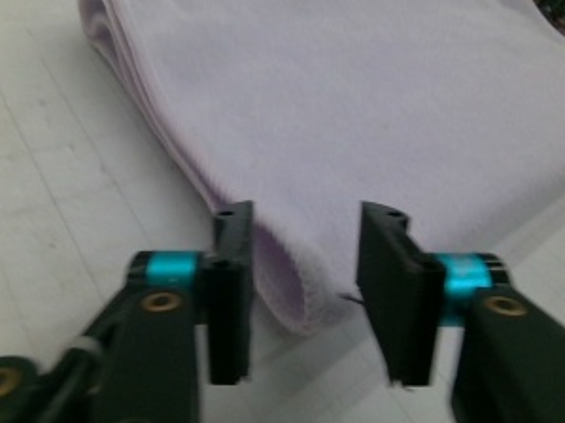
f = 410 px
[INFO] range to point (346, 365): 126mm
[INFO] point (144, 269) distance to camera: 75mm
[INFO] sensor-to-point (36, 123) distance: 146mm
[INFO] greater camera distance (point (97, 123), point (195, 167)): Point (97, 123)
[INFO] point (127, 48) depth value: 153mm
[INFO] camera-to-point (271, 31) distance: 208mm
